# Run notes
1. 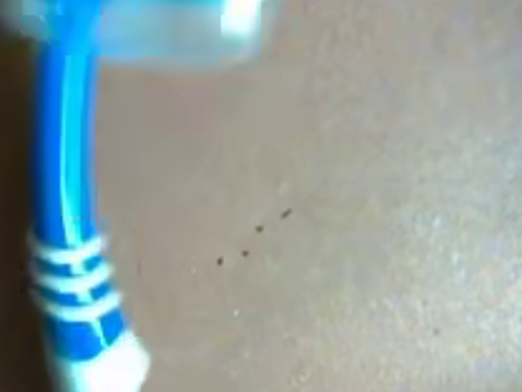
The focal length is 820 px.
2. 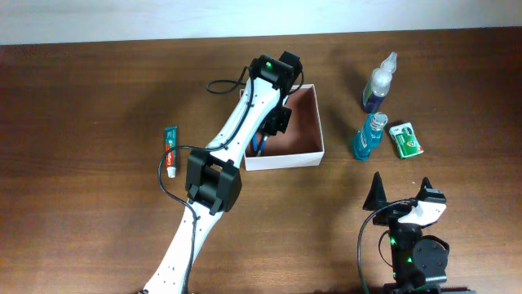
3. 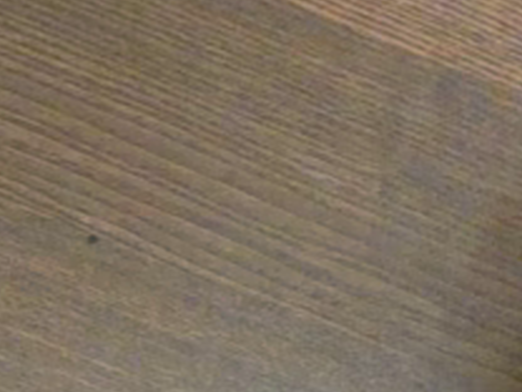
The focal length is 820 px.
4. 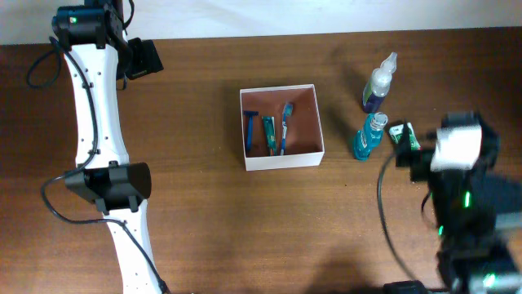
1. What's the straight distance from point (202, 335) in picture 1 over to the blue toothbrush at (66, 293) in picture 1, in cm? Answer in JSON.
{"answer_cm": 2.3}
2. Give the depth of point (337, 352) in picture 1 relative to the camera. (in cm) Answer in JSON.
{"answer_cm": 11.2}
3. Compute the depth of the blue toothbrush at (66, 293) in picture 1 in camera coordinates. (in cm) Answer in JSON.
{"answer_cm": 9.1}
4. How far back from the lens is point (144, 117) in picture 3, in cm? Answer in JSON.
{"answer_cm": 30.1}
